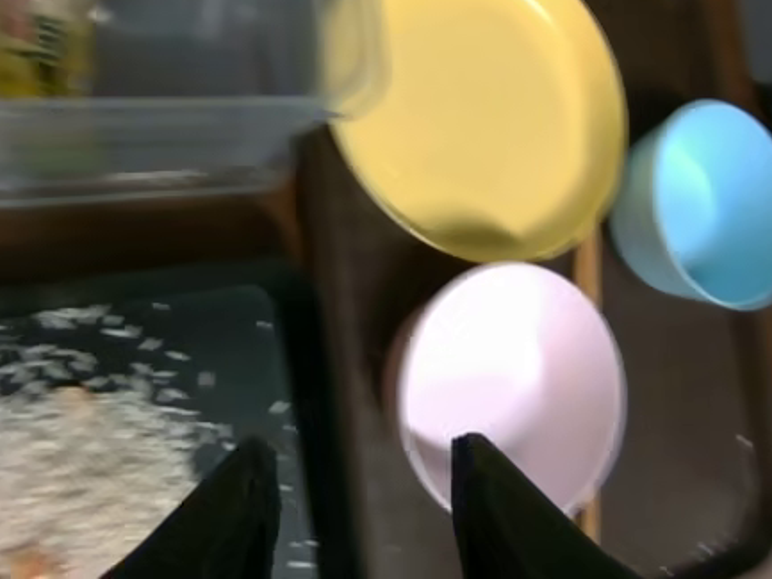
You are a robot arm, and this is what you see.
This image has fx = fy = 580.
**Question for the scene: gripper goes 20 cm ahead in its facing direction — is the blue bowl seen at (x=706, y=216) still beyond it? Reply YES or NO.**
YES.

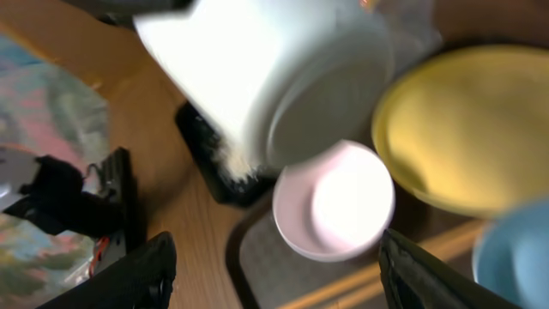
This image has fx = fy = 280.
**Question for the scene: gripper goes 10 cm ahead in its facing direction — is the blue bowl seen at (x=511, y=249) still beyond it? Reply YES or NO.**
NO.

